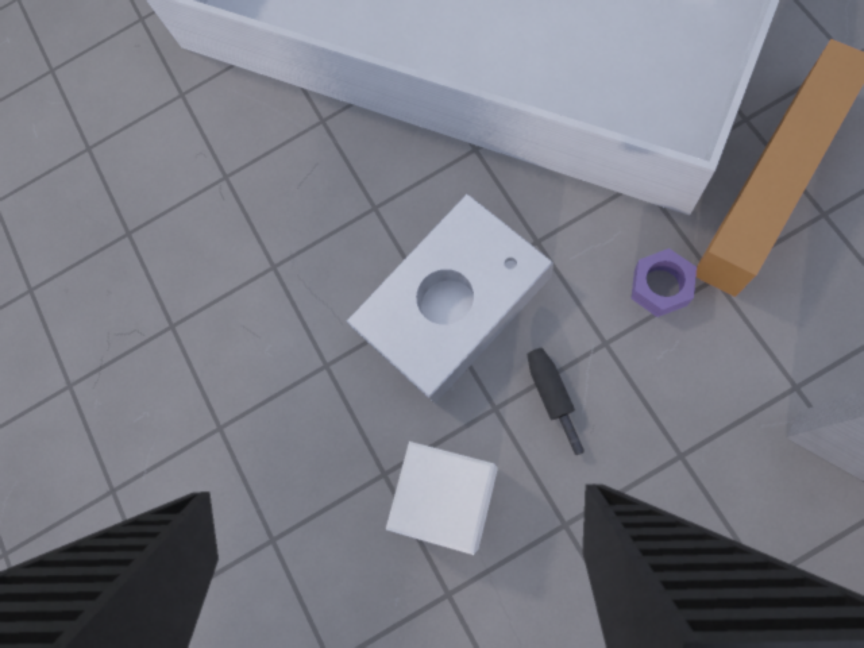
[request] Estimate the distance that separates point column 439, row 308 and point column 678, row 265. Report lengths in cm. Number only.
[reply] 8.4
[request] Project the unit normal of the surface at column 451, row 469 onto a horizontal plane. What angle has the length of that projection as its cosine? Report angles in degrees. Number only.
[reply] 90
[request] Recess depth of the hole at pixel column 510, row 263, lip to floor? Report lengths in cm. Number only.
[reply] 0.3
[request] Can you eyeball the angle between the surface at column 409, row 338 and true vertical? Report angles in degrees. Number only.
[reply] 90
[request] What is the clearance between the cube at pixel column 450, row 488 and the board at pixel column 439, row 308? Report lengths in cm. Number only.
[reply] 1.6
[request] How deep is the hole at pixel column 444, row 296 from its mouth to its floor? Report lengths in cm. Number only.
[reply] 1.3
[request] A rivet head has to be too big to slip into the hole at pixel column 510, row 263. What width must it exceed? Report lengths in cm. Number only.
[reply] 0.4
